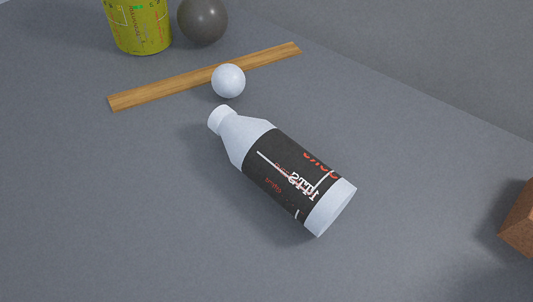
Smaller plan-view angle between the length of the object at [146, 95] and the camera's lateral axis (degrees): 31°
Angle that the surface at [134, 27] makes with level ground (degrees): 90°
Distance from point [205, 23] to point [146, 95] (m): 0.115 m
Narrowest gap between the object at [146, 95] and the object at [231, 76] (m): 0.012 m
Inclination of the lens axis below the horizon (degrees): 54°
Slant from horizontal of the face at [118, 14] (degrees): 90°
